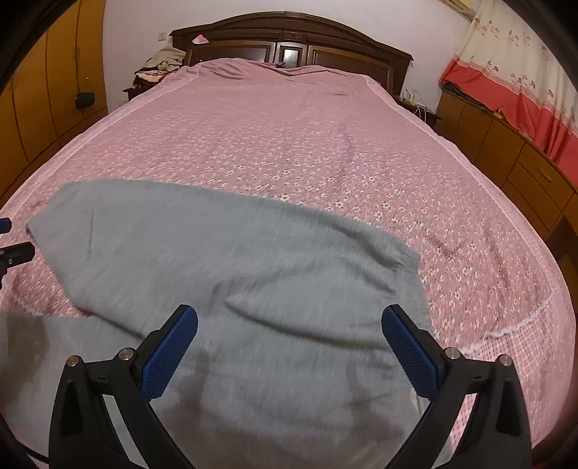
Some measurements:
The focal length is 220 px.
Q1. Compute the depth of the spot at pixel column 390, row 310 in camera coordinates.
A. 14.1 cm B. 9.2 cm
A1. B.

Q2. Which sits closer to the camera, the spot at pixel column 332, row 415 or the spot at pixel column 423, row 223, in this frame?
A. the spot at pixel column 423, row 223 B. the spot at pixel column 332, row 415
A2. B.

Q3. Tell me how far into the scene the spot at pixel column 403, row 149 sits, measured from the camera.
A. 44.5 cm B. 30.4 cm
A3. A.

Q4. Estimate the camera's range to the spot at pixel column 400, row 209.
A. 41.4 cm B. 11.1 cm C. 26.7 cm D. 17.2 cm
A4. C.

